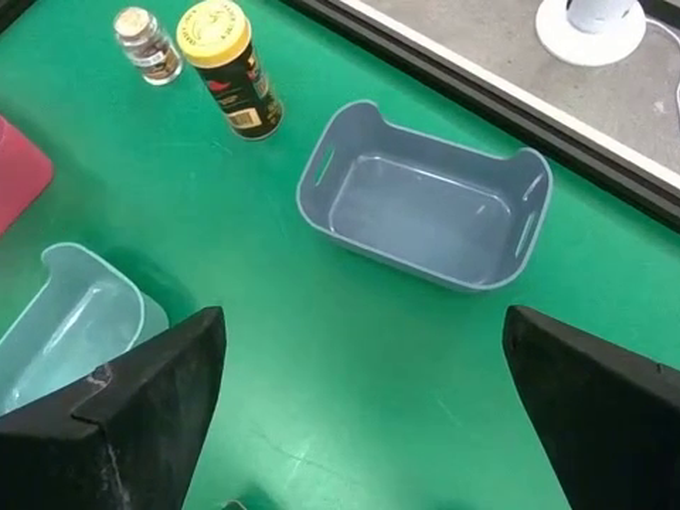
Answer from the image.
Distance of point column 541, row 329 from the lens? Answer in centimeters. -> 9.5
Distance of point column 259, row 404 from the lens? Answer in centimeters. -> 33.6
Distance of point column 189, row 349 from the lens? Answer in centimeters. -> 8.1
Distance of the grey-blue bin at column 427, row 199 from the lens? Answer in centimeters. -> 36.2
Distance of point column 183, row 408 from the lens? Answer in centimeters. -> 7.9
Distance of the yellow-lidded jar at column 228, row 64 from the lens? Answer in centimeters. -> 31.3
